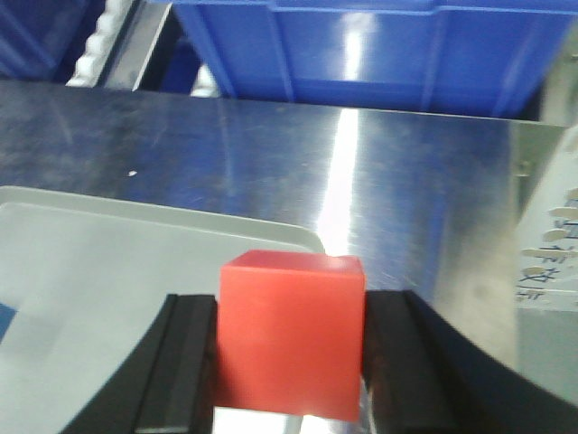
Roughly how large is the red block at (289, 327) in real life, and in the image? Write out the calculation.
Actual size: about 3.8 cm
Opposite edges: (285, 413), (294, 253)
Apparent size = sqrt((294 - 285)^2 + (413 - 253)^2) = 160 px
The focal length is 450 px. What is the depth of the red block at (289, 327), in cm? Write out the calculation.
Distance = focal length * actual size / apparent size = 450 * 3.8 / 160 = 10.7 cm
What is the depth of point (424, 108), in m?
0.435
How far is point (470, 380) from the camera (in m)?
0.076
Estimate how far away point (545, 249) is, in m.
0.906
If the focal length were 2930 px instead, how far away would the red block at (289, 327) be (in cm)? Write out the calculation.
Distance = focal length * actual size / apparent size = 2930 * 3.8 / 160 = 69.6 cm
